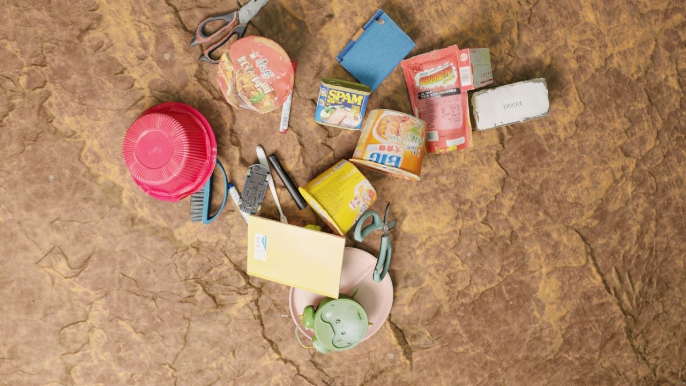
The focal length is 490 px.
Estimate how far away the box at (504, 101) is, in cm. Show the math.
Edges: (469, 112), (548, 96)
Actual size parallel to the image plane ~ 17.1 cm
Size in pixels = sqrt((548 - 469)**2 + (112 - 96)**2) = 81 px
Distance = focal length * actual size / size in pixels = 490 * 17.1 / 81 = 103.4 cm
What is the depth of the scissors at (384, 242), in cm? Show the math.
Edges: (364, 212), (386, 273)
Actual size parallel to the image plane ~ 13.4 cm
Size in pixels = sqrt((386 - 364)**2 + (273 - 212)**2) = 65 px
Distance = focal length * actual size / size in pixels = 490 * 13.4 / 65 = 101.0 cm
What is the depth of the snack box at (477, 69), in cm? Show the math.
Edges: (472, 48), (477, 88)
Actual size parallel to the image plane ~ 8.0 cm
Size in pixels = sqrt((477 - 472)**2 + (88 - 48)**2) = 40 px
Distance = focal length * actual size / size in pixels = 490 * 8.0 / 40 = 98.0 cm
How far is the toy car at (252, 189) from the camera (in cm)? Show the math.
Edges: (260, 164), (248, 213)
Actual size parallel to the image plane ~ 10.5 cm
Size in pixels = sqrt((260 - 248)**2 + (213 - 164)**2) = 50 px
Distance = focal length * actual size / size in pixels = 490 * 10.5 / 50 = 102.9 cm
